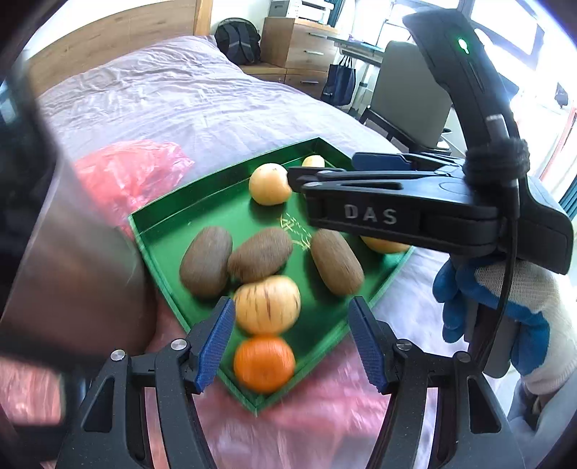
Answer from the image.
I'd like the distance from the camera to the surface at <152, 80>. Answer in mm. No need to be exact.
around 522 millimeters
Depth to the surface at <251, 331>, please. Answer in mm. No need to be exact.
around 157 millimeters
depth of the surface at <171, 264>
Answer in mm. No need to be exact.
around 201 millimeters
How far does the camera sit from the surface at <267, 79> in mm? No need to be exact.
around 1216 millimeters
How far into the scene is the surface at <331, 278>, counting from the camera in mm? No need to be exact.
around 198 millimeters
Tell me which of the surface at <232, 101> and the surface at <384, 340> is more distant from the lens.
the surface at <232, 101>
